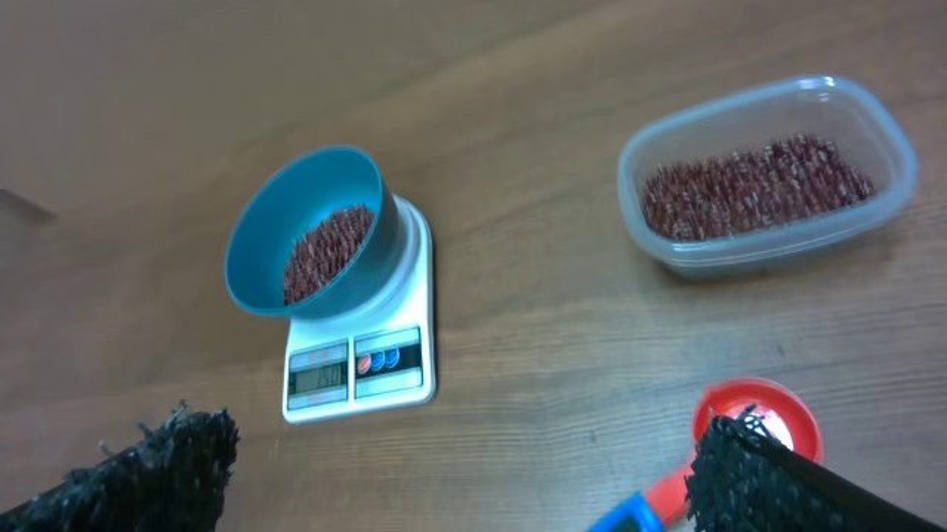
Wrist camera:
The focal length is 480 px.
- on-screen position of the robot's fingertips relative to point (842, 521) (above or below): Above.
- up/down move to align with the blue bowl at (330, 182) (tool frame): Down by 5.2 centimeters.
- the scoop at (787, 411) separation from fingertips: 26.7 centimeters.
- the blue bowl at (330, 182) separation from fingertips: 42.0 centimeters.
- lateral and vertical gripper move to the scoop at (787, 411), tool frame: Right by 18.6 centimeters, down by 12.3 centimeters.
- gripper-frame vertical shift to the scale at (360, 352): Down by 17.8 centimeters.
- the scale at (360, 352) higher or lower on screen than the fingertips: Higher.
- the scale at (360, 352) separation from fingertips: 34.9 centimeters.
